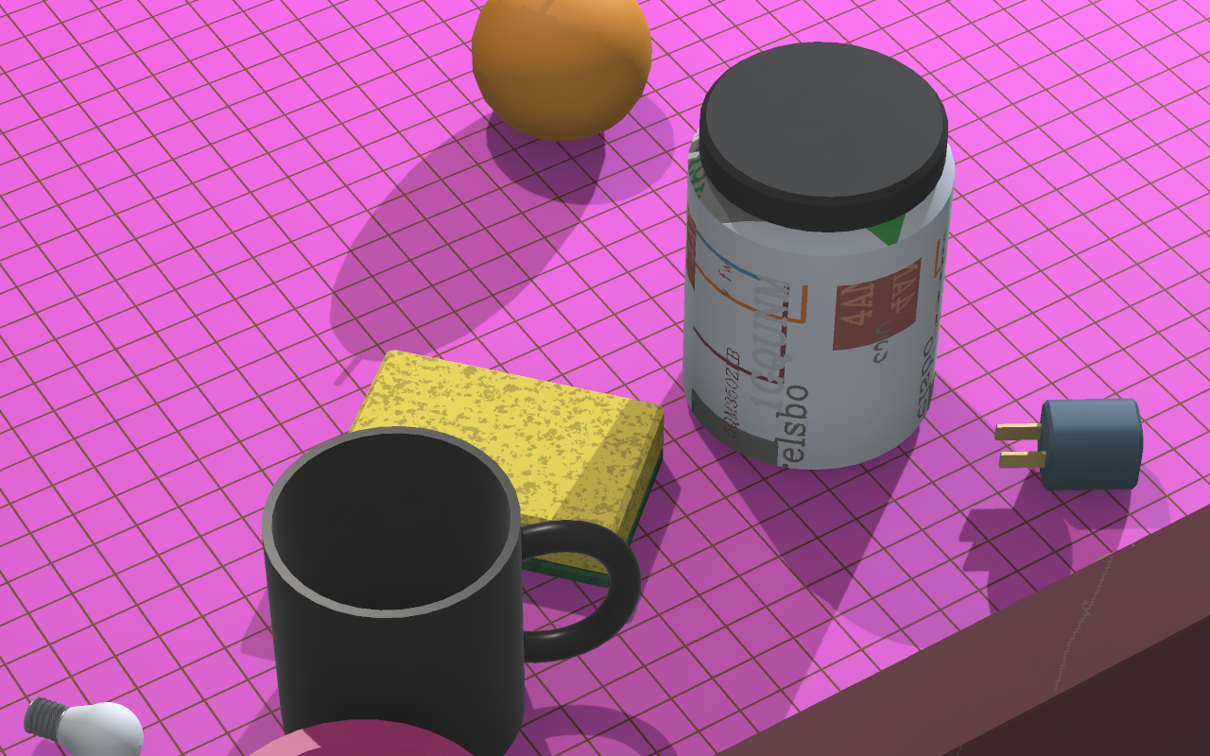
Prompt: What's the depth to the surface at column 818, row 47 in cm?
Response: 109 cm

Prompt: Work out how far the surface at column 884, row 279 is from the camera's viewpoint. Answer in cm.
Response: 106 cm

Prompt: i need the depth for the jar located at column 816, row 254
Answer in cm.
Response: 105 cm

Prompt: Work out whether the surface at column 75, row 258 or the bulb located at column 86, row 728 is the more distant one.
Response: the surface at column 75, row 258

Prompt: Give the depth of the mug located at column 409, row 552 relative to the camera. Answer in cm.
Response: 106 cm

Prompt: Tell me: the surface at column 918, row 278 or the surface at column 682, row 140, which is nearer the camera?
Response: the surface at column 918, row 278

